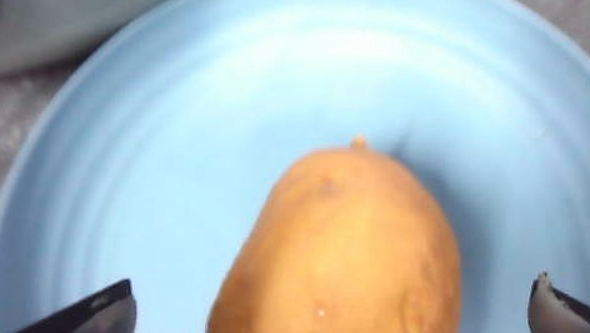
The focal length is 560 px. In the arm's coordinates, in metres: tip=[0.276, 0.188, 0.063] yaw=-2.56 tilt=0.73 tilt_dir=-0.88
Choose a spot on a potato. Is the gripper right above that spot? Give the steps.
Potato: at (338, 313)
Spot straight below the gripper: (334, 295)
Error right in the picture ≈ 0.003 m
Error up in the picture ≈ -0.005 m
Picture right, in the arm's axes = (cos(yaw), sin(yaw)) = (cos(-2.56), sin(-2.56)) = (-0.836, -0.549)
Picture up, in the arm's axes = (-sin(yaw), cos(yaw)) = (0.549, -0.836)
Move = error right × picture right + error up × picture up = 0.003 × (-0.836, -0.549) + (-0.005) × (0.549, -0.836) = (-0.005, 0.003) m
Goal = tip + move = (0.276, 0.188) + (-0.005, 0.003) = (0.271, 0.191) m
Distance to move = √((-0.005)² + 0.003²) = 0.006 m
Lined up (within 0.02 m)? 0.006 < 0.02, so yes
